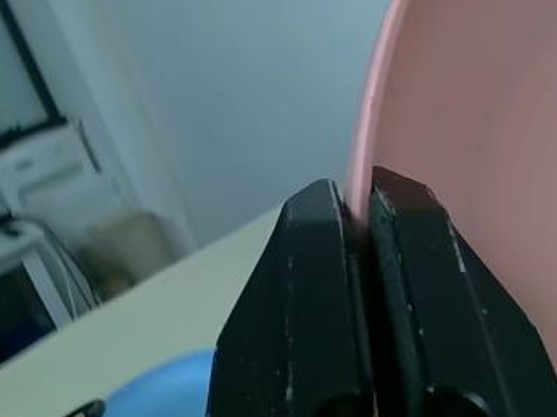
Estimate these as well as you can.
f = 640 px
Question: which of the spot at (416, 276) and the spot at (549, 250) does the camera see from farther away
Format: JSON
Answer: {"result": "spot at (549, 250)"}

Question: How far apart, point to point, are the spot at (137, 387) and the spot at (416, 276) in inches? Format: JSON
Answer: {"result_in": 20.6}

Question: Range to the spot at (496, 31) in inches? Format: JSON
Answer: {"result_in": 4.6}

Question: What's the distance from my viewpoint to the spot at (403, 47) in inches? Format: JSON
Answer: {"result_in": 3.9}

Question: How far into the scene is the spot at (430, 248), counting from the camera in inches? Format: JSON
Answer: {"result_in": 2.8}

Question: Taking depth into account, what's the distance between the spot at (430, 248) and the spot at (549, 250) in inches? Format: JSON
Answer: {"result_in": 2.5}

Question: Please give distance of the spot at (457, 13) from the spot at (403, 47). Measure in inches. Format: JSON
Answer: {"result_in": 0.7}

